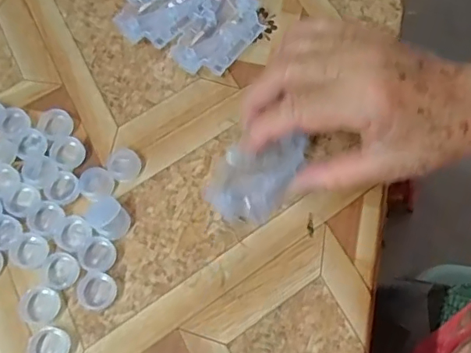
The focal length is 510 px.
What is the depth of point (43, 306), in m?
0.287
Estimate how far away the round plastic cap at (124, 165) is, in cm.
32.2
